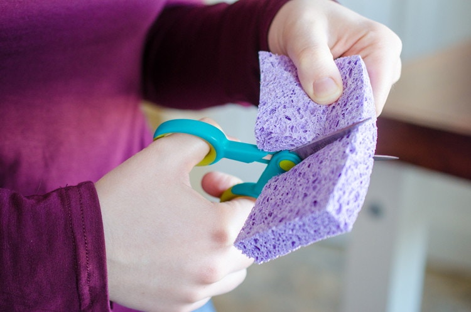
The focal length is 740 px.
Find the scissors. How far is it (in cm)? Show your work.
Pixel: (250, 152)
Edge pixels: (154, 139), (395, 157)
Apparent size = sqrt((395 - 154)^2 + (157 - 139)^2) = 242 px
Actual size ≈ 14.1 cm
Depth = focal length * actual size / apparent size = 740 * 14.1 / 242 = 43.1 cm
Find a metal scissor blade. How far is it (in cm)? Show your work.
Pixel: (324, 140)
Edge pixels: (296, 154), (370, 118)
Apparent size = sqrt((370 - 296)^2 + (154 - 118)^2) = 82 px
Actual size ≈ 4.5 cm
Depth = focal length * actual size / apparent size = 740 * 4.5 / 82 = 40.6 cm
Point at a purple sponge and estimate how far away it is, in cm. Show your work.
Pixel: (321, 172)
Edge pixels: (289, 252), (336, 59)
Apparent size = sqrt((336 - 289)^2 + (252 - 59)^2) = 199 px
Actual size ≈ 10.4 cm
Depth = focal length * actual size / apparent size = 740 * 10.4 / 199 = 38.7 cm
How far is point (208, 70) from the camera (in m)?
0.57
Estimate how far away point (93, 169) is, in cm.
52.9
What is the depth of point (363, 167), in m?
0.37
